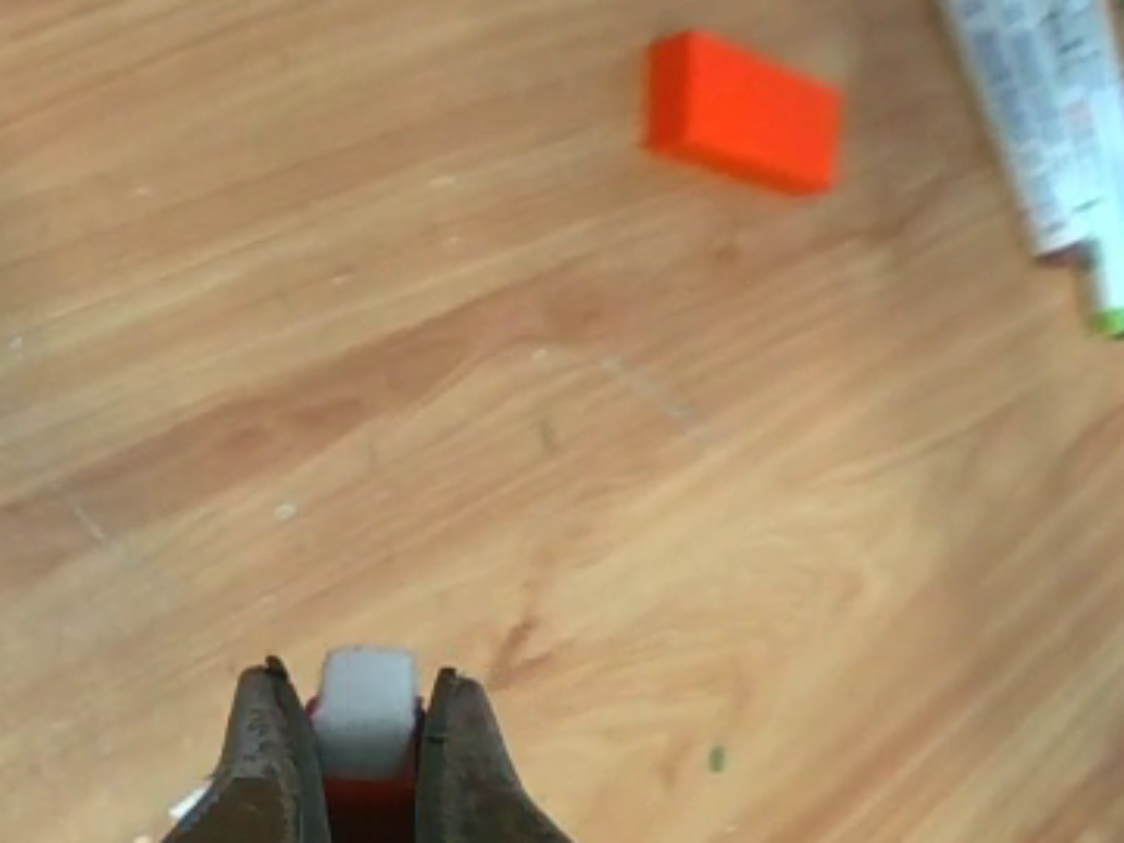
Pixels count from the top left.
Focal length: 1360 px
estimated width of the orange-red block at (744, 117)	2.8 cm
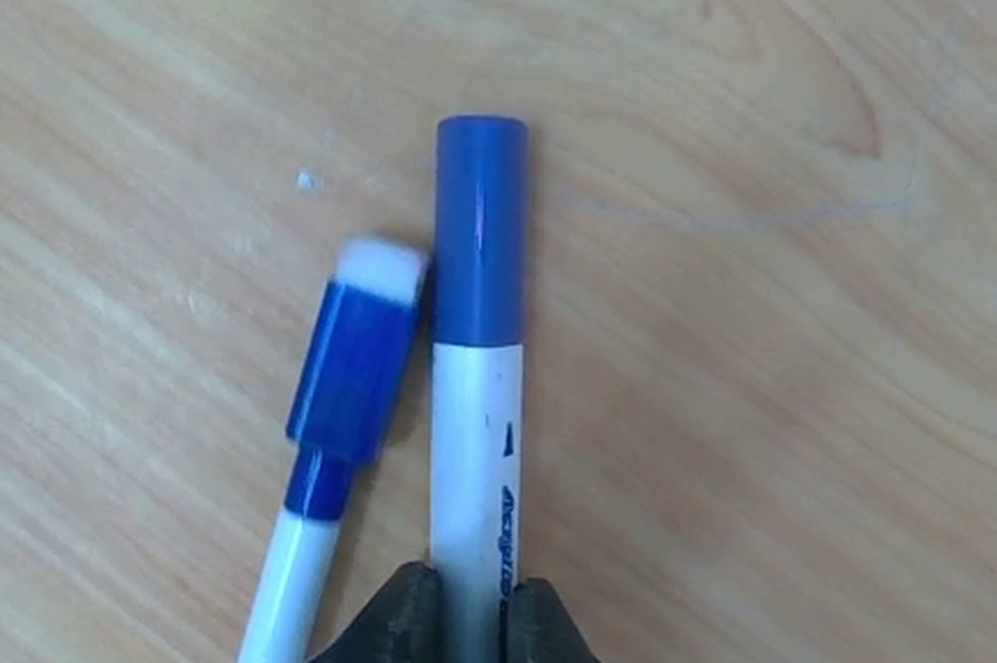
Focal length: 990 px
estimated width of the blue cap at (484, 141)	1.2 cm
